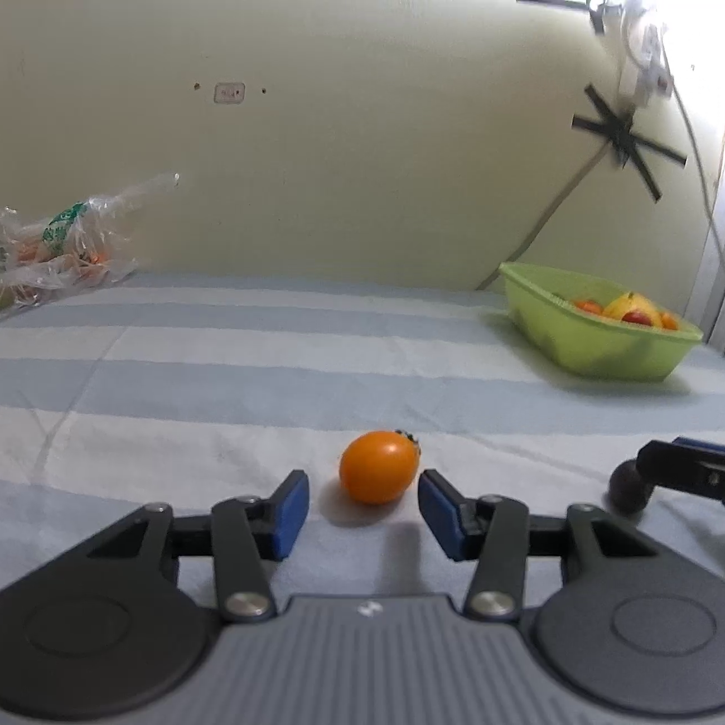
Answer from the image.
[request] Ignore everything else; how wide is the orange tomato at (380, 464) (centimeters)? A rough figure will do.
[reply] The orange tomato at (380, 464): about 3 cm.
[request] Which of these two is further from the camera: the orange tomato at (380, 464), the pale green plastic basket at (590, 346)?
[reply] Farther: the pale green plastic basket
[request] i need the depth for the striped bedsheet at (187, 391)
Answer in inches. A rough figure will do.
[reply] It's 9 in away.
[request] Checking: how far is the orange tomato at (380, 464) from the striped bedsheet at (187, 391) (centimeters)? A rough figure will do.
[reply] roughly 13 cm
